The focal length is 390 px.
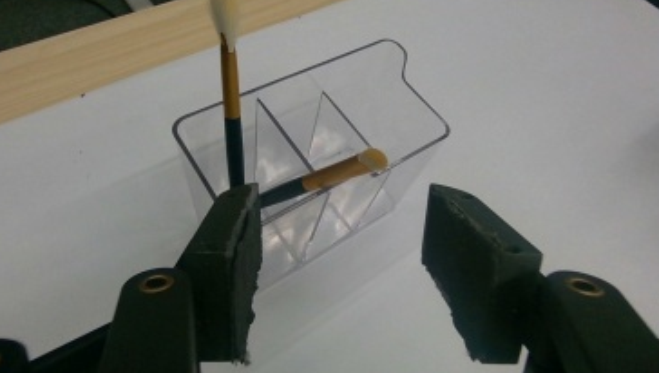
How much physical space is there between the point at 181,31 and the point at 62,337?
10.89 inches

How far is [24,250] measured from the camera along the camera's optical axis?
225 mm

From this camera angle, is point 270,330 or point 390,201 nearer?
point 270,330

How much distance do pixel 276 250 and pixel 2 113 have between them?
0.261 m

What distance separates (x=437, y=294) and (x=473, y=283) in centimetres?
18.8

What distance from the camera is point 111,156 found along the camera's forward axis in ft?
0.866

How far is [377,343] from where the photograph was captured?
234 mm

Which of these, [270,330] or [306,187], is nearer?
[306,187]

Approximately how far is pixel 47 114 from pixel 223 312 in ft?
0.923

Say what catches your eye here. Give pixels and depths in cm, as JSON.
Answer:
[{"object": "organizer", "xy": [397, 109], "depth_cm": 23.3}]

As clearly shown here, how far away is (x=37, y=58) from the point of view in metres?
0.320

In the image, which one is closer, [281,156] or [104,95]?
[281,156]

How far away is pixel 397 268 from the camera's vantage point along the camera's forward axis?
0.260 m

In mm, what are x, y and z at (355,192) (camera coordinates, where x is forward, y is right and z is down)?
(191, 12, 3)

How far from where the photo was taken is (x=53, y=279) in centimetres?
22.0

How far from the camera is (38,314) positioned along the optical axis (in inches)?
8.26

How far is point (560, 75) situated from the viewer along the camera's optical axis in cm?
38.4

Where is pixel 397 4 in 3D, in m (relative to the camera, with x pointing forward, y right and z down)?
(0.397, 0.067, -0.182)
